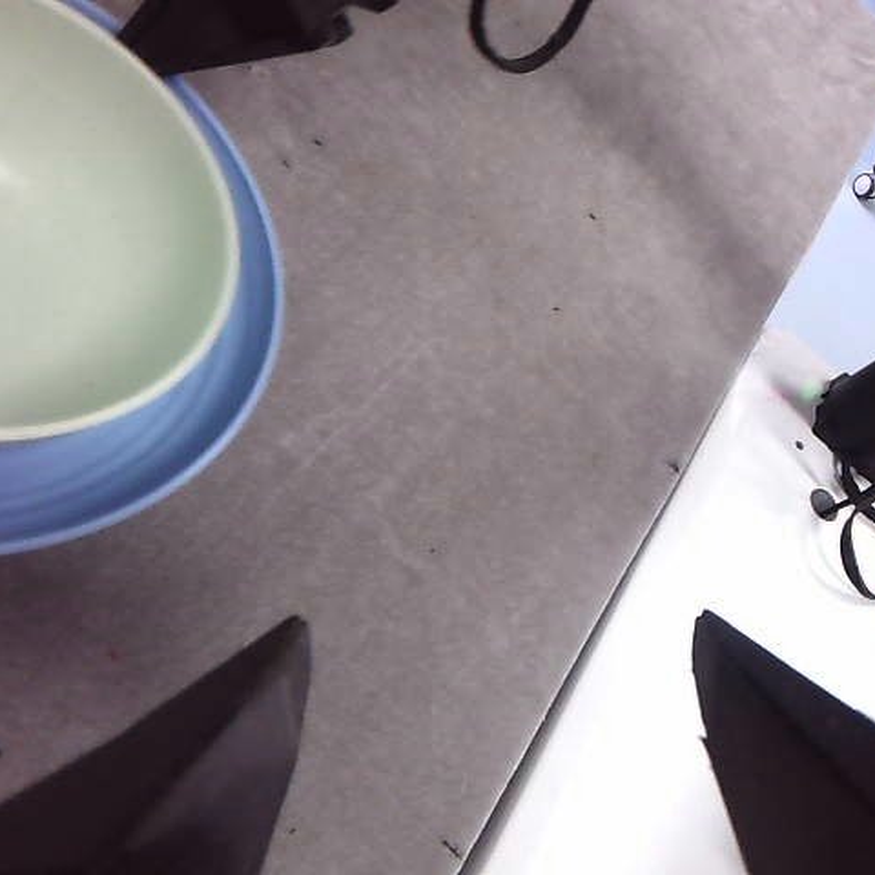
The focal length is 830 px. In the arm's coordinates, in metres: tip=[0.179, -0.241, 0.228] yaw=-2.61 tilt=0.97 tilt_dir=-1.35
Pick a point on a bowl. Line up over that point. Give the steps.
Bowl: pixel (44, 219)
Spot straight below the gripper: (269, 811)
Error right in the picture: about -0.110 m
Error up in the picture: about 0.168 m
Picture right, in the arm's axes = (cos(yaw), sin(yaw)) = (cos(-2.61), sin(-2.61)) = (-0.862, -0.507)
Picture up, in the arm's axes = (-sin(yaw), cos(yaw)) = (0.507, -0.862)
Move = error right * picture right + error up * picture up = -0.110 * (-0.862, -0.507) + 0.168 * (0.507, -0.862) = (0.180, -0.089) m
Goal = tip + move = (0.179, -0.241) + (0.180, -0.089) = (0.359, -0.330) m
Length of the move = sqrt(0.180^2 + (-0.089)^2) = 0.201 m
Lined up to begin with (within 0.02 m)? 0.201 >= 0.02, so no
